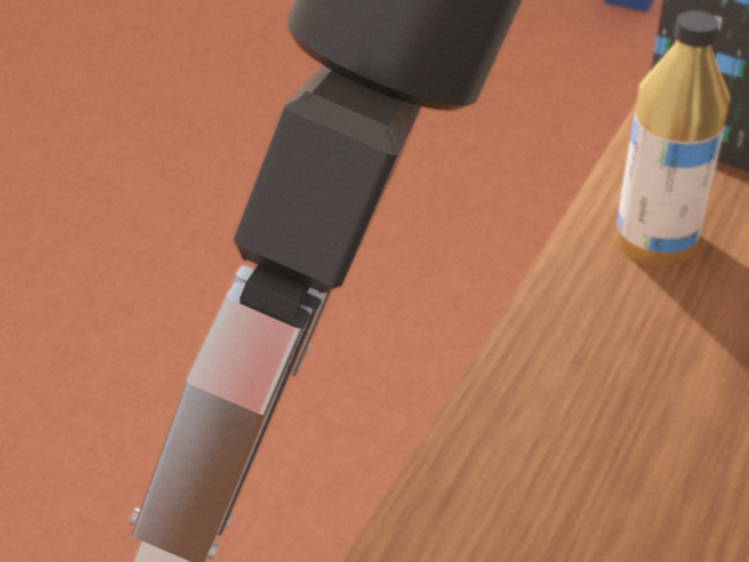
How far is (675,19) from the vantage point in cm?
103.9

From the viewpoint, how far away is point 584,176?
2481 millimetres

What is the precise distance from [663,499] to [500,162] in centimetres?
175.6

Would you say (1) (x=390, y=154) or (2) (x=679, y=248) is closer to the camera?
(1) (x=390, y=154)

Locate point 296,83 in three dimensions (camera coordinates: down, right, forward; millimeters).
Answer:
(-454, -178, 2756)

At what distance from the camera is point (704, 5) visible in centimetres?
101.7

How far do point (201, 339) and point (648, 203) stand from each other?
50.94 inches

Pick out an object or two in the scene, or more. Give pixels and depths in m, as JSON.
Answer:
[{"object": "bottle", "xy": [674, 148], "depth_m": 0.913}]

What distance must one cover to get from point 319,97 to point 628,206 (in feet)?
2.387

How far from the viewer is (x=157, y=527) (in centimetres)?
30.7

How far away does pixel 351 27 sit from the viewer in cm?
29.9

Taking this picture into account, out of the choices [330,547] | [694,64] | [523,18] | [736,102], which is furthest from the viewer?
[523,18]

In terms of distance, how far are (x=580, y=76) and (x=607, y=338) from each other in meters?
1.936

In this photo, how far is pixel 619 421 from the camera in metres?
0.862

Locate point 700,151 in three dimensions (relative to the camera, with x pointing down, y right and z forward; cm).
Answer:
(-9.9, 24.8, 91.5)

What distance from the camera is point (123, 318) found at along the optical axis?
85.35 inches

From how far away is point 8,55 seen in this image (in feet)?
9.379

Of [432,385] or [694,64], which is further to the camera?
[432,385]
